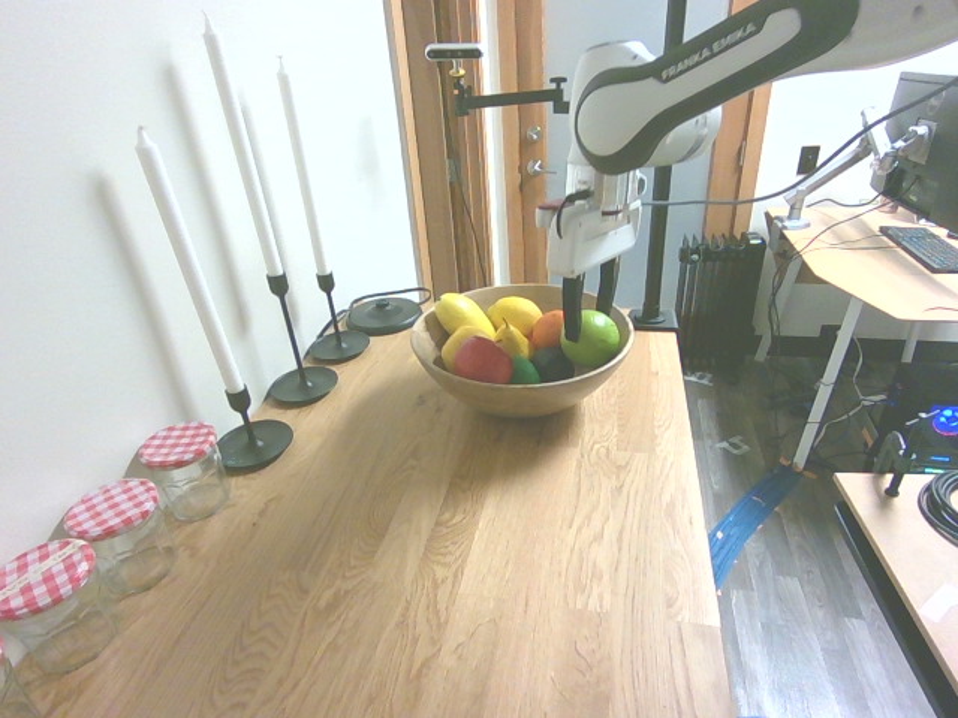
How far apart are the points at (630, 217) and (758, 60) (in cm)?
32.9
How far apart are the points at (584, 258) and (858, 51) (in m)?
0.324
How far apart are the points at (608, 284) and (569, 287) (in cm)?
10.2
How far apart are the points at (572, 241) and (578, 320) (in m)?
0.120
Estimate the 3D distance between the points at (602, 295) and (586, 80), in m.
0.285
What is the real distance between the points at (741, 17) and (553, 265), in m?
0.304
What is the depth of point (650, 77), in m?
0.532
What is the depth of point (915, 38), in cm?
44.9
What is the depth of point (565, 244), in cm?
68.3
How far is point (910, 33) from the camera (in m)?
0.445
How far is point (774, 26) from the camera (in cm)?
46.4
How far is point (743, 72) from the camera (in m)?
0.485
